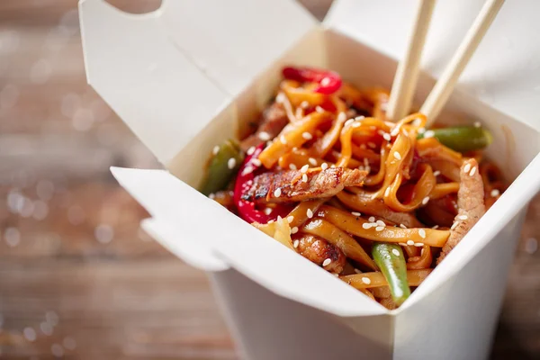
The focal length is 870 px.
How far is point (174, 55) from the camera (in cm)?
32.1
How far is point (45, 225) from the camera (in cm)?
42.7
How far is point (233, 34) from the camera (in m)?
0.337
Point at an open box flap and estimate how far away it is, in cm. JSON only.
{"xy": [235, 243], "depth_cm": 25.6}
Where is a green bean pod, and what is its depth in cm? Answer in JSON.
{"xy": [462, 138], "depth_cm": 32.1}
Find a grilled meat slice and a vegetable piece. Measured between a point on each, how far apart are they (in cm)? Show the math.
Grilled meat slice: pixel (301, 186), depth ~ 29.2 cm
Vegetable piece: pixel (245, 187), depth ~ 31.5 cm
Offset across the image ~ 2.0 cm
Depth offset = 31.5 - 29.2 = 2.3 cm
Distance = sqrt(offset across the image**2 + depth offset**2) = sqrt(2.0**2 + 2.3**2) = 3.0 cm
